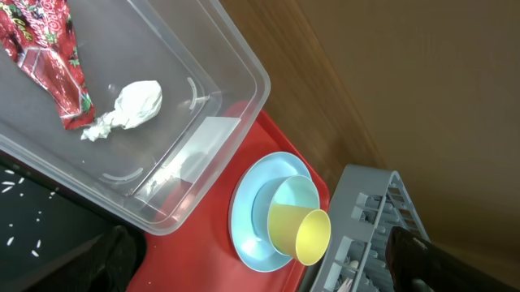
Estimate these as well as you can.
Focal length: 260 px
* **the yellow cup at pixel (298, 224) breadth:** 8.9 cm
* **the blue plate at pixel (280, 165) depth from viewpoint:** 42.5 cm
